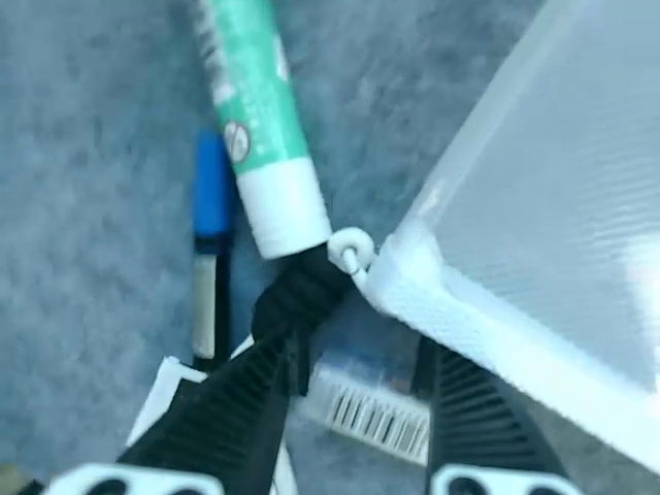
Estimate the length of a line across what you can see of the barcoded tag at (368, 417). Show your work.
Physical size ≈ 1.5 cm
Opposite edges: (360, 439), (381, 386)
Size in pixels = sqrt((381 - 360)^2 + (439 - 386)^2) = 57 px
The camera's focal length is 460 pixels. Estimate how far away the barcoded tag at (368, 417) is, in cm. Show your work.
Depth = focal length * physical size / size in pixels = 460 * 1.5 / 57 = 12.1 cm
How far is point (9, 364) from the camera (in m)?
0.158
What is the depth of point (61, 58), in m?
0.136
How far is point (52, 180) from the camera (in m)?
0.144
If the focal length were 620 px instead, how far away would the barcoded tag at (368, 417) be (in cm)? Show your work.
Depth = focal length * physical size / size in pixels = 620 * 1.5 / 57 = 16.3 cm
